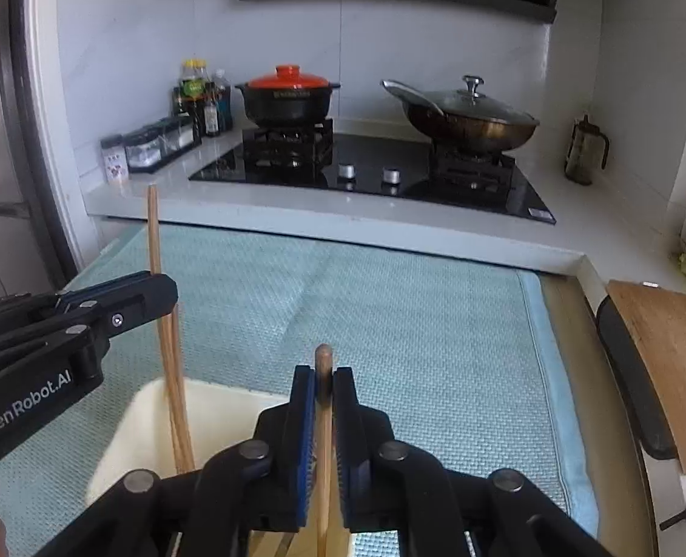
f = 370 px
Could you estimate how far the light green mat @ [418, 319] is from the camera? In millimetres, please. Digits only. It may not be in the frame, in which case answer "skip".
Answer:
492
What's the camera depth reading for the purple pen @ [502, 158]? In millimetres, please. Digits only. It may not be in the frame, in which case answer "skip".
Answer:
skip
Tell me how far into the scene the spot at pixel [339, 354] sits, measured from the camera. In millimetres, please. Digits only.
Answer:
437
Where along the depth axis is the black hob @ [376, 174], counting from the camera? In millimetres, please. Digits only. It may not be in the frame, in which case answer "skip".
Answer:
755
